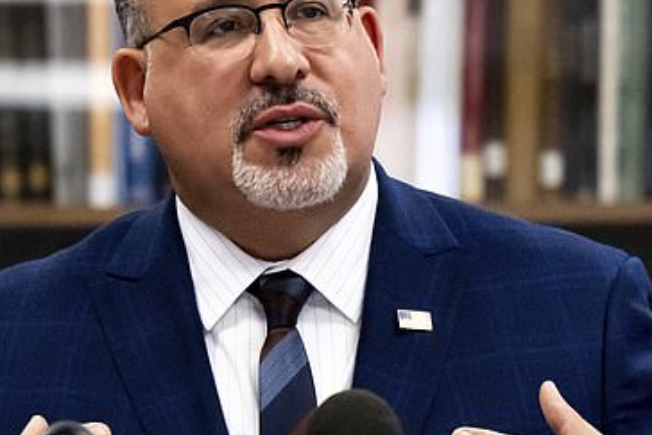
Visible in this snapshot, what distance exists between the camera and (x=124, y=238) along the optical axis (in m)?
4.50

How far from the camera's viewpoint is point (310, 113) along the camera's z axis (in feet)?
13.2

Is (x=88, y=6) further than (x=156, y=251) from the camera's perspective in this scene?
Yes

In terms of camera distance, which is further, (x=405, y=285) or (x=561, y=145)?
(x=561, y=145)

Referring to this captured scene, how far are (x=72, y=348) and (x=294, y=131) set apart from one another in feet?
1.27

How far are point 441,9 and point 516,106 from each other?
0.20 m

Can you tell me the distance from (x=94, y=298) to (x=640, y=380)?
0.67 m

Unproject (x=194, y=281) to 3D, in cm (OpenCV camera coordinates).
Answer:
(-14, 7, 431)

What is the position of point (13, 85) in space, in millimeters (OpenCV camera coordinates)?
(-507, -215, 6357)

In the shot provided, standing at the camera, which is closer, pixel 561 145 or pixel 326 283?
pixel 326 283

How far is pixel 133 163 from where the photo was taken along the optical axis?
20.8 feet

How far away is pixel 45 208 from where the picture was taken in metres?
6.34

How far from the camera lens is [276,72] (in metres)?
4.05

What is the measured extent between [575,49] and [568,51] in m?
0.01

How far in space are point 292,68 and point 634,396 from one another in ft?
1.59

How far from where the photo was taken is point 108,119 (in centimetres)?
636

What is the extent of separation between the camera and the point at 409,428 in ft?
13.1

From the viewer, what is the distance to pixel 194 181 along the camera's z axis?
14.1 ft

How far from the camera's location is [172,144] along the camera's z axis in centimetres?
432

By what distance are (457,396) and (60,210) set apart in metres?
2.36

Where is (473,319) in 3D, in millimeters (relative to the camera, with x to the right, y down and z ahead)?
(157, 108, 4170)
